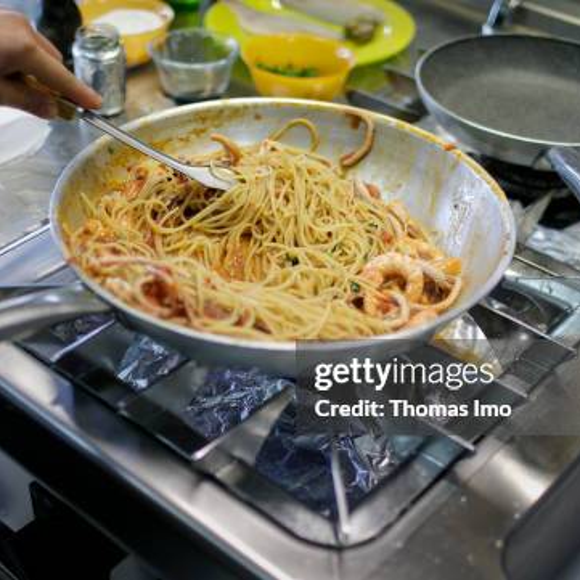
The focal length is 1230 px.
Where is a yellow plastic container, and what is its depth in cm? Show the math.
Pixel: (298, 60)
Edge pixels: (243, 58), (349, 71)
Span in the image = √((349 - 243)² + (71 - 58)²) = 107 px
Real span ≈ 11.1 cm
Depth = focal length × real span / span in the image = 1230 × 11.1 / 107 = 127.6 cm
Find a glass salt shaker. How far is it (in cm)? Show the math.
Pixel: (102, 65)
Edge pixels: (90, 24), (114, 113)
Span in the image = √((114 - 90)² + (113 - 24)²) = 92 px
Real span ≈ 9.0 cm
Depth = focal length × real span / span in the image = 1230 × 9.0 / 92 = 120.3 cm
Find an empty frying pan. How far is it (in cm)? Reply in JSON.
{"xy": [548, 114], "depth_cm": 120.1}
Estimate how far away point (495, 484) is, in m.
0.902
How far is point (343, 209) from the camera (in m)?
1.053
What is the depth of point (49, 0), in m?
1.250
